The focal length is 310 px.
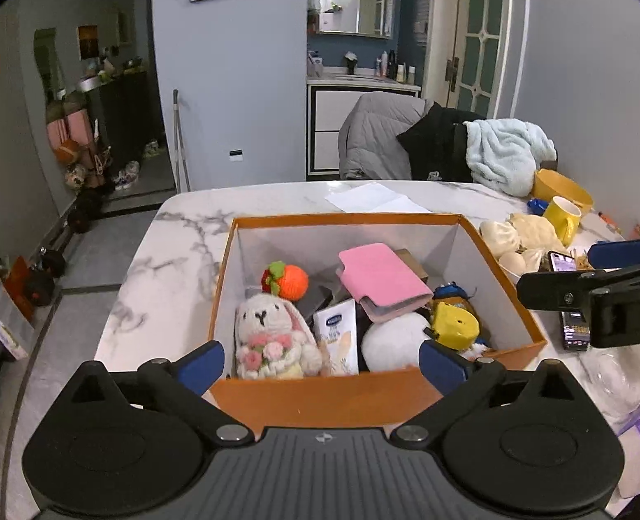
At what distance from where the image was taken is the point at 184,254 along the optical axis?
41.5 centimetres

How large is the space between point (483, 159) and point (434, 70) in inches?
53.29

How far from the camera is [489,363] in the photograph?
82 millimetres

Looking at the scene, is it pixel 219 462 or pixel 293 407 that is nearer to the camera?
pixel 219 462

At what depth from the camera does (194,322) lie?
1.075ft

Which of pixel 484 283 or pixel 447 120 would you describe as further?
pixel 447 120

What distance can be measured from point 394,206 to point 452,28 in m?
1.747

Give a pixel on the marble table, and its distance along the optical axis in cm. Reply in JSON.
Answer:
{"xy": [179, 258], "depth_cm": 40.9}

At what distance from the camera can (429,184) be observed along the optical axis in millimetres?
641

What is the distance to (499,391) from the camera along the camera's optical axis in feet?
0.237

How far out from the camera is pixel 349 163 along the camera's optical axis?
0.904 m

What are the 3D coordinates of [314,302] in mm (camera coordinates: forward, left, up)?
(309, 6, -44)

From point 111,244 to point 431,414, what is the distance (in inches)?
66.93

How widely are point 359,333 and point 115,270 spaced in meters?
1.340

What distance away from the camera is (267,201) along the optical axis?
1.762 feet

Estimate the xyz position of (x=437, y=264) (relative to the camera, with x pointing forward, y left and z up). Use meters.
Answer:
(0.363, -0.152, -0.005)

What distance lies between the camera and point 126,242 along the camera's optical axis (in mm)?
1326

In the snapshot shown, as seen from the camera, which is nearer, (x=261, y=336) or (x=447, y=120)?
(x=261, y=336)
